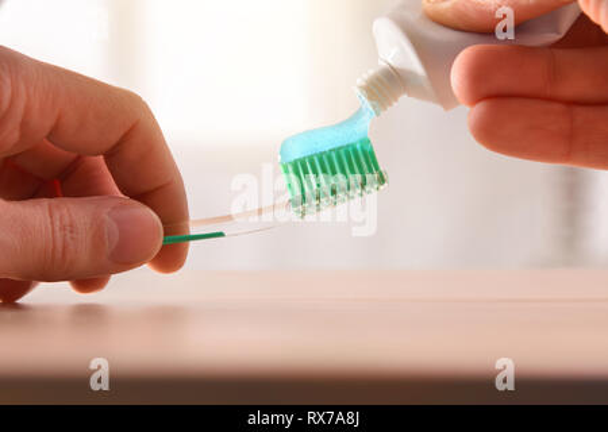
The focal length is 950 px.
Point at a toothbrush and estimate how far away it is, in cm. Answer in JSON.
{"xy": [312, 176], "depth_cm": 25.2}
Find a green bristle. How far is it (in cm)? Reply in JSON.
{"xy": [333, 177], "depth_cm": 25.2}
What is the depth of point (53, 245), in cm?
21.9
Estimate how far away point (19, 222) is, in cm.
21.5
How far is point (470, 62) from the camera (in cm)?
24.8
